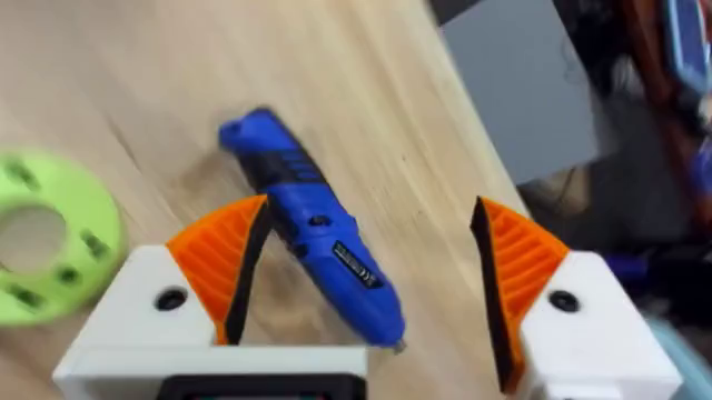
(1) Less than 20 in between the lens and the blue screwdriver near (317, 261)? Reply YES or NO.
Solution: YES.
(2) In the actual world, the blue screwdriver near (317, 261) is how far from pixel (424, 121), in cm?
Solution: The blue screwdriver near (317, 261) and pixel (424, 121) are 20.4 cm apart.
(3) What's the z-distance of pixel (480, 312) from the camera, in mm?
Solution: The distance between the lens and pixel (480, 312) is 414 mm.
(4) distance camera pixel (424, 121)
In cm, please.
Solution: From where the picture was taken, pixel (424, 121) is about 42.2 cm away.
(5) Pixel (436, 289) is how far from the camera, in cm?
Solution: The distance from the camera to pixel (436, 289) is 39.1 cm.
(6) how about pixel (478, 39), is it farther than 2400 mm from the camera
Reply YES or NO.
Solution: NO.
